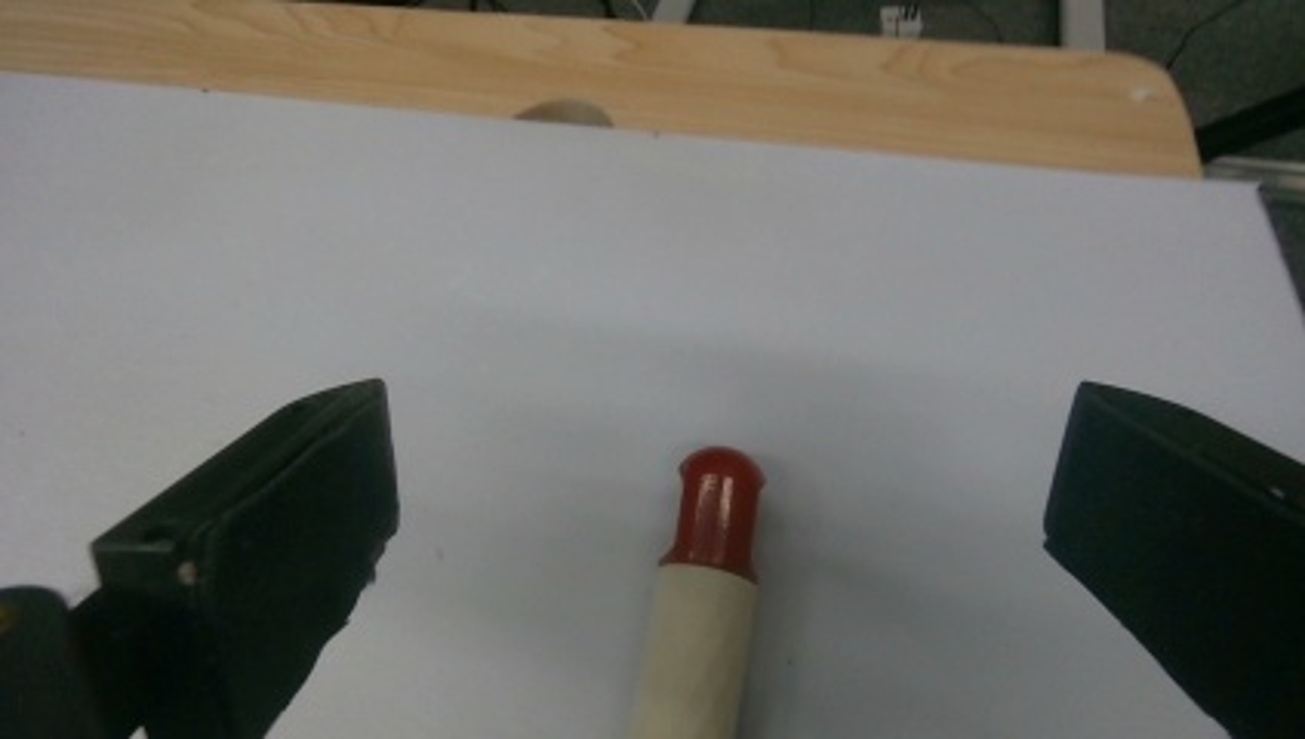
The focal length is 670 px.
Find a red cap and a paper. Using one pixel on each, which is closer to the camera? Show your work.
Red cap: at (721, 475), depth ≈ 15.8 cm
Paper: at (617, 300), depth ≈ 21.4 cm
Comparison: 15.8 < 21.4
Closer to the camera: red cap
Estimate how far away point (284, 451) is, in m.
0.069
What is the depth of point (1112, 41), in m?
1.203
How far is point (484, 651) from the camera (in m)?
0.163
